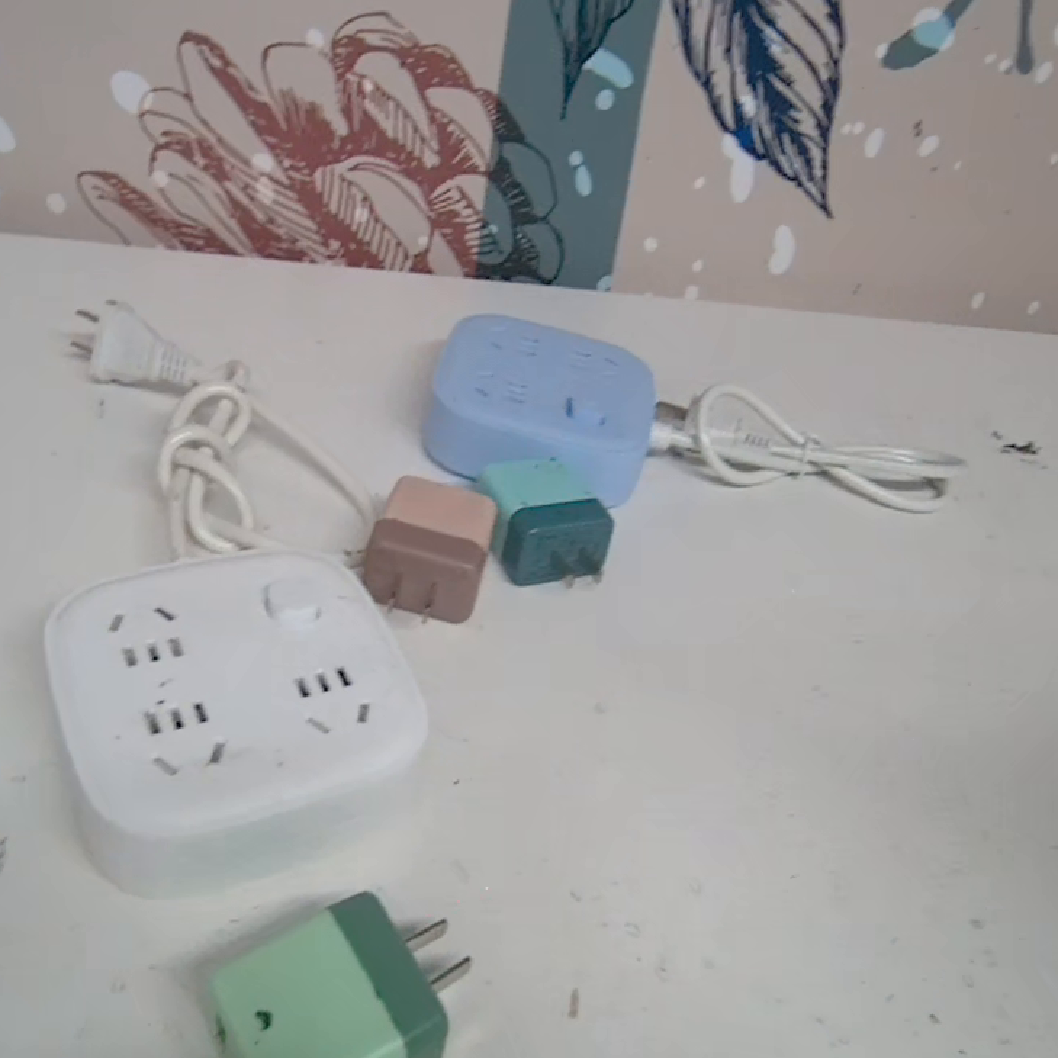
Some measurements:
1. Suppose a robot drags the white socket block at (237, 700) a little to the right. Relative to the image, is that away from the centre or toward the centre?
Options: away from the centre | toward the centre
toward the centre
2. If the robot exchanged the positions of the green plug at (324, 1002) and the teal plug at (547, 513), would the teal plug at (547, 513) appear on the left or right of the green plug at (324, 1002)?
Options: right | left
left
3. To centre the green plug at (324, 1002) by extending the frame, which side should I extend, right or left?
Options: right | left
left
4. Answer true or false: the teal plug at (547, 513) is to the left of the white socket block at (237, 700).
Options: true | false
false
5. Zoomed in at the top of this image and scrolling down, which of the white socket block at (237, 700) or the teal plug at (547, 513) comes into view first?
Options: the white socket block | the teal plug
the teal plug
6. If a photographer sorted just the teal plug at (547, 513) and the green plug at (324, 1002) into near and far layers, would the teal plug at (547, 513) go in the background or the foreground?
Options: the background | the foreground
the background
